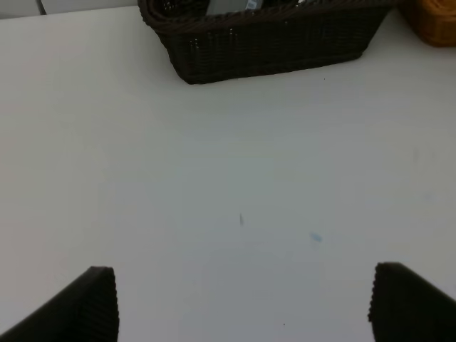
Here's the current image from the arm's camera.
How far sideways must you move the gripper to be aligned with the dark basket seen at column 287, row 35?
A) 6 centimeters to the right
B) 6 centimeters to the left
A) 6 centimeters to the right
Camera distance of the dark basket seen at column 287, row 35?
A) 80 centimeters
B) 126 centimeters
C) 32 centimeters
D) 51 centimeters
D) 51 centimeters
